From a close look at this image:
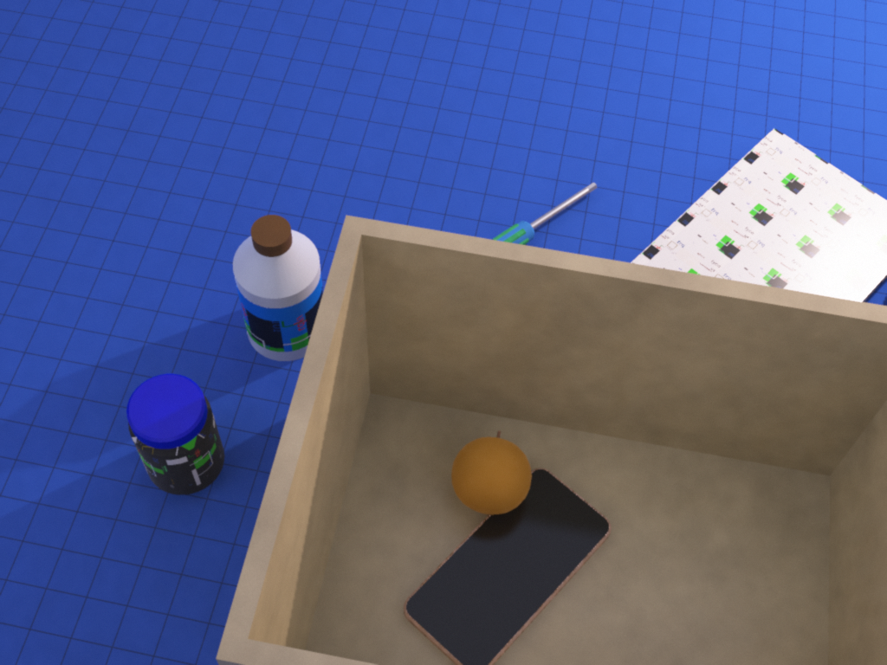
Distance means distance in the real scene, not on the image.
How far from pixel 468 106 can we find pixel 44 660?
620 mm

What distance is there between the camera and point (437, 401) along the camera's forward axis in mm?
928

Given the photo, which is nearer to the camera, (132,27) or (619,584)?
(619,584)

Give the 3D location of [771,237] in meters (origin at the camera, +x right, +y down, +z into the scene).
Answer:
(0.291, -0.084, 1.018)

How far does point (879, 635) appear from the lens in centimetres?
73.6

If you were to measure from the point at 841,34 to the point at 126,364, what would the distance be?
2.566ft

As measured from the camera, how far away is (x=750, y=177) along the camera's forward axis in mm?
1054

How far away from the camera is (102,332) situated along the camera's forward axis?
965 mm

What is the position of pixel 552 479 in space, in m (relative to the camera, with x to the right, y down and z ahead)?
(0.085, 0.114, 0.893)

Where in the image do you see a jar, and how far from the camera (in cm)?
[175,434], 81.2 cm

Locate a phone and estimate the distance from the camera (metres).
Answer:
(507, 572), 0.852 metres

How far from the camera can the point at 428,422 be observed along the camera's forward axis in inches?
36.45

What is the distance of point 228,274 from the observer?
0.999 m

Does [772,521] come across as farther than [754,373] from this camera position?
Yes

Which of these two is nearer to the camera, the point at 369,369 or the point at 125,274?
the point at 369,369

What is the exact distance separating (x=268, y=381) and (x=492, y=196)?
0.273 meters

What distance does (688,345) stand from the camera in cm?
79.2

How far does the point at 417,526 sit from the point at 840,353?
335 mm

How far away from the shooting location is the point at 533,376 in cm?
86.6
